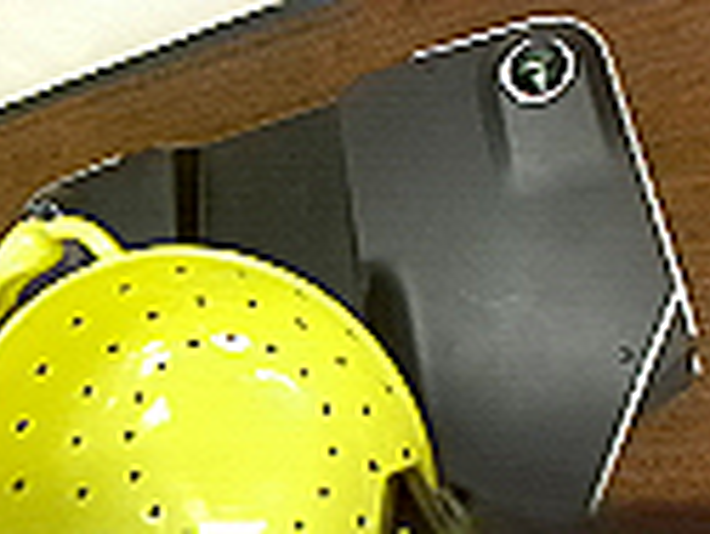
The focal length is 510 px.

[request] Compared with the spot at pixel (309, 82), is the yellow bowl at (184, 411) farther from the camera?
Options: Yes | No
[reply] No
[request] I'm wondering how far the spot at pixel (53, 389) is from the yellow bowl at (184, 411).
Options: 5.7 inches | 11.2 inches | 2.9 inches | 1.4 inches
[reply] 1.4 inches
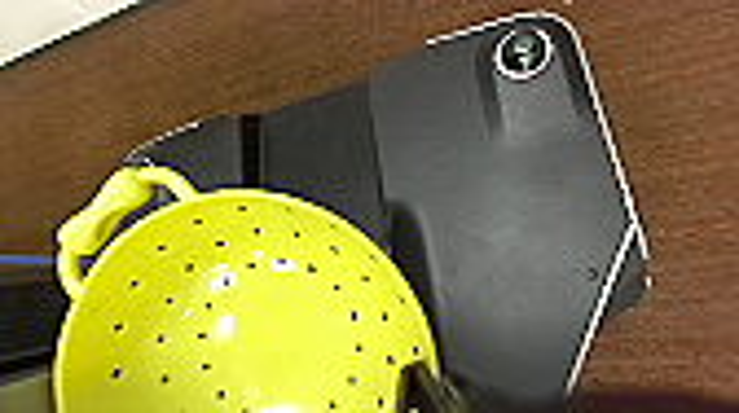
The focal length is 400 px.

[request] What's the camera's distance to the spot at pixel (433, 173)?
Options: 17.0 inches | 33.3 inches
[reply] 17.0 inches
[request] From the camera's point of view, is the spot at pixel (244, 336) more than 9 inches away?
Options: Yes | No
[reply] No
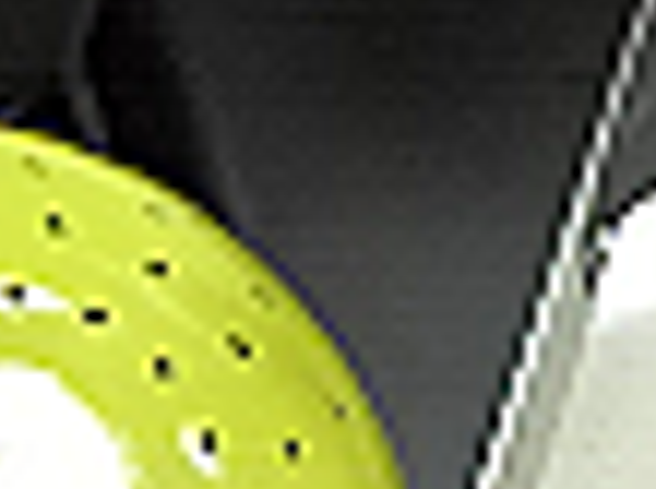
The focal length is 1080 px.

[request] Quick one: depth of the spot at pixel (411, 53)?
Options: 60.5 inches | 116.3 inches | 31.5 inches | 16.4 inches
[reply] 16.4 inches
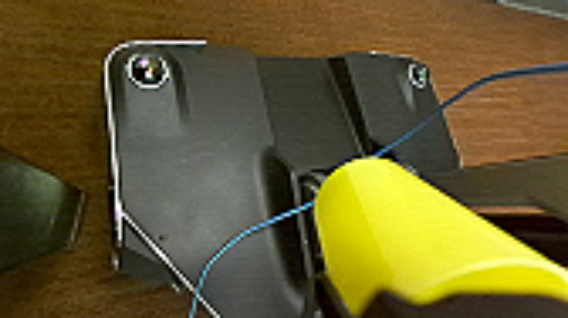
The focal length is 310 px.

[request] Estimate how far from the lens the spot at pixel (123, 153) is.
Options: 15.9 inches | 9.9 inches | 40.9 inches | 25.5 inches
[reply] 15.9 inches
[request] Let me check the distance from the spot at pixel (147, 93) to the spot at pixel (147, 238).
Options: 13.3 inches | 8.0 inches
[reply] 8.0 inches
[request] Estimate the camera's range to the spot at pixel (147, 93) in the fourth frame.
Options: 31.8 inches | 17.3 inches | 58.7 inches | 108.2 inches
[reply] 17.3 inches
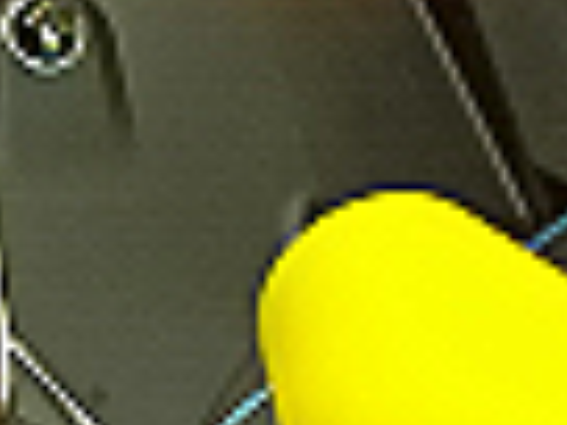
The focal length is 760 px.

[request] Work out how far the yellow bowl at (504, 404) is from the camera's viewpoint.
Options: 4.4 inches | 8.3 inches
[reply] 4.4 inches
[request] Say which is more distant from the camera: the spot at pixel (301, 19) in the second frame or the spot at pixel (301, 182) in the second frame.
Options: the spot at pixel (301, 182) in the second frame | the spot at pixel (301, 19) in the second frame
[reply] the spot at pixel (301, 19) in the second frame
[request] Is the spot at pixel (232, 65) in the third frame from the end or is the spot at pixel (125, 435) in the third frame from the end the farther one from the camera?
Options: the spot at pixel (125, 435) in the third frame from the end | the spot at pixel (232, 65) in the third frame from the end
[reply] the spot at pixel (232, 65) in the third frame from the end
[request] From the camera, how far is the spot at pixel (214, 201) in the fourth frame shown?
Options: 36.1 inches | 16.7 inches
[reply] 16.7 inches
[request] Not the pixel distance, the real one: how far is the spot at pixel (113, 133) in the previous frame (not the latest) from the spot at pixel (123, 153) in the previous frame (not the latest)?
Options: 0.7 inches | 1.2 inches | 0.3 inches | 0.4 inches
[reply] 1.2 inches
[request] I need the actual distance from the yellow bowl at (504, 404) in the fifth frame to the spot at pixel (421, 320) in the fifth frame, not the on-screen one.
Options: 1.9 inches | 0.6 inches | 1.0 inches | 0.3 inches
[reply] 1.0 inches
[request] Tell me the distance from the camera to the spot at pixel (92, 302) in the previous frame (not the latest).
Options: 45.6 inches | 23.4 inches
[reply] 23.4 inches
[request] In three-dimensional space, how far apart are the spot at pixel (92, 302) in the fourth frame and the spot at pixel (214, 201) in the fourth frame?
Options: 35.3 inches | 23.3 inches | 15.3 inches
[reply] 15.3 inches
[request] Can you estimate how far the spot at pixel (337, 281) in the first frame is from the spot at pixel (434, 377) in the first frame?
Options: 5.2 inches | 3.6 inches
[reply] 5.2 inches
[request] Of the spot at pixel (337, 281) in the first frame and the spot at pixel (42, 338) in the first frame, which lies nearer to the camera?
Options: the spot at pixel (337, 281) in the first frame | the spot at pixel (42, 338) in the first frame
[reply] the spot at pixel (42, 338) in the first frame
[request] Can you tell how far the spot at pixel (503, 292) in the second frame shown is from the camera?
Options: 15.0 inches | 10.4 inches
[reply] 15.0 inches
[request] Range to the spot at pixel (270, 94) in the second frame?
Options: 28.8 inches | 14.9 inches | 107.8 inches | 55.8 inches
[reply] 28.8 inches
